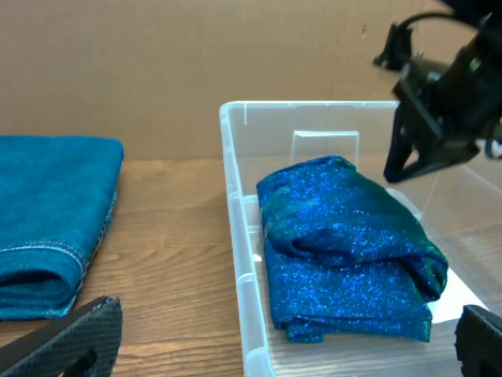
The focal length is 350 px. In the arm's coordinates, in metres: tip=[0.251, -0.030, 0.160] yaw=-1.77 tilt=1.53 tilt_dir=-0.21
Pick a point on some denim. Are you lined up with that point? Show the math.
Denim: at (30, 197)
Where the gripper would land if it went straight down: below the image
Gap right in the image ≈ -0.264 m
Gap up in the image ≈ 0.251 m
Image right, in the arm's axes = (cos(yaw), sin(yaw)) = (cos(-1.77), sin(-1.77)) = (-0.198, -0.980)
Image up, in the arm's axes = (-sin(yaw), cos(yaw)) = (0.980, -0.198)
Move = gap right · image right + gap up · image up = -0.264 · (-0.198, -0.980) + 0.251 · (0.980, -0.198) = (0.298, 0.209) m
New position = tip + move = (0.251, -0.030) + (0.298, 0.209) = (0.549, 0.179) m
Distance to move = √(0.298² + 0.209²) = 0.364 m
Lined up (within 0.02 m)? 0.364 ≥ 0.02, so no
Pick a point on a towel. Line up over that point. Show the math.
Towel: at (356, 266)
Where the gripper would land if it went straight down: below the image
Gap right in the image ≈ 0.066 m
Gap up in the image ≈ 0.162 m
Image right, in the arm's axes = (cos(yaw), sin(yaw)) = (cos(-1.77), sin(-1.77)) = (-0.198, -0.980)
Image up, in the arm's axes = (-sin(yaw), cos(yaw)) = (0.980, -0.198)
Move = gap right · image right + gap up · image up = 0.066 · (-0.198, -0.980) + 0.162 · (0.980, -0.198) = (0.146, -0.097) m
New position = tip + move = (0.251, -0.030) + (0.146, -0.097) = (0.397, -0.127) m
Distance to move = √(0.146² + (-0.097)²) = 0.175 m
Lined up already (within 0.02 m)? 0.175 ≥ 0.02, so no
